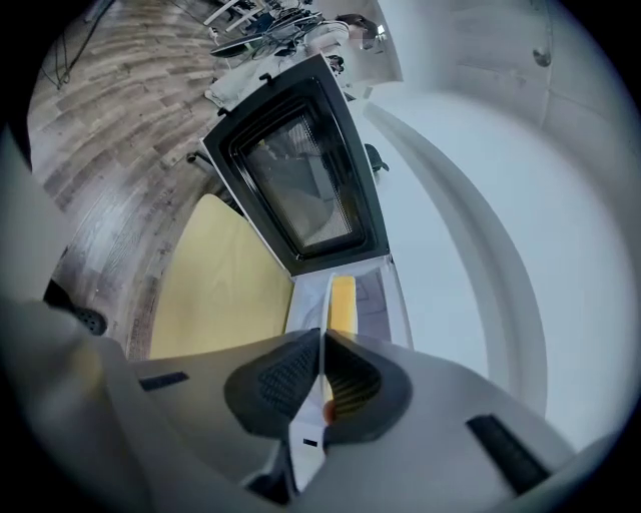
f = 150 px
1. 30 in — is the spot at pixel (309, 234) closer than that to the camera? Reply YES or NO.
YES
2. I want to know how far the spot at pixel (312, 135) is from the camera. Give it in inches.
7.5 in
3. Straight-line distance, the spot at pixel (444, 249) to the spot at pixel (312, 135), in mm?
704 mm
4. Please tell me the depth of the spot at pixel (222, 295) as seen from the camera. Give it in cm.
21.1 cm
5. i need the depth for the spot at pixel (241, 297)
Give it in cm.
24.4 cm
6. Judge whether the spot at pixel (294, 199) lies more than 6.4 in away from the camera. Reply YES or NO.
YES
